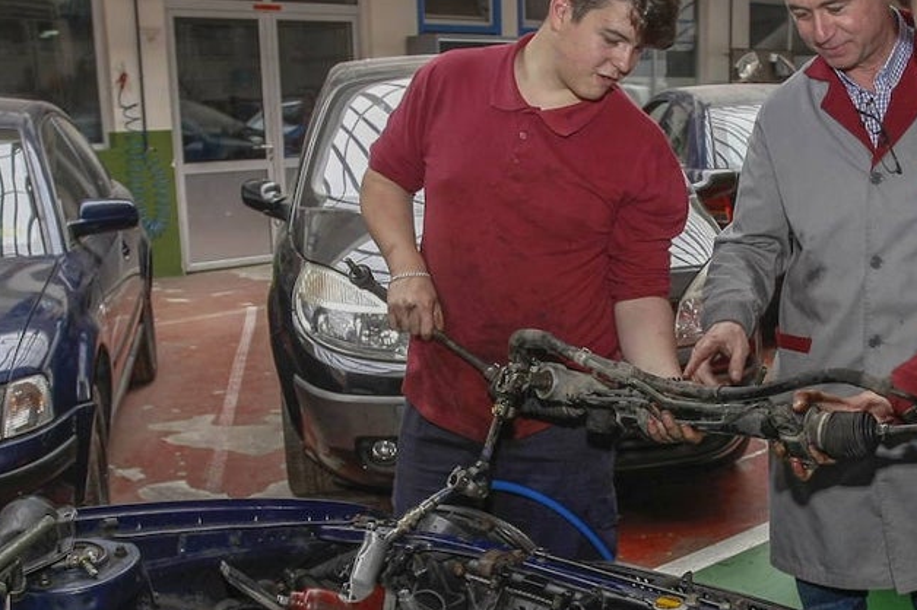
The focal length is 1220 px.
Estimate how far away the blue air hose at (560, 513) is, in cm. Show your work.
Opposite edges: (493, 480), (616, 556)
Real span ≈ 31.0 cm
Apparent span = √((616 - 493)² + (556 - 480)²) = 145 px
Depth = focal length × real span / apparent span = 1220 × 31.0 / 145 = 260.8 cm
